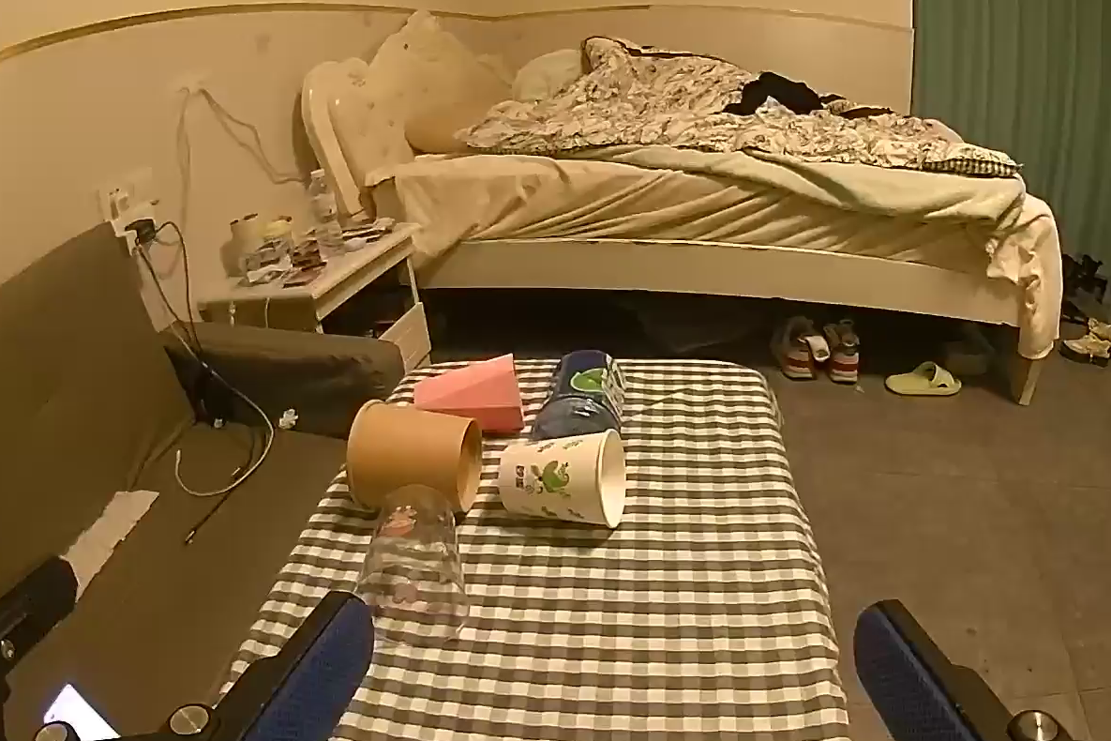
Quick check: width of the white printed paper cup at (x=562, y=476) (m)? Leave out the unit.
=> 0.06
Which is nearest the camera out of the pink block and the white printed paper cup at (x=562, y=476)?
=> white printed paper cup
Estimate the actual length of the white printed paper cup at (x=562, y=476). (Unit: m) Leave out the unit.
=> 0.09
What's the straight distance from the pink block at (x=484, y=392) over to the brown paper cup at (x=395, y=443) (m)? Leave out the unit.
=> 0.12
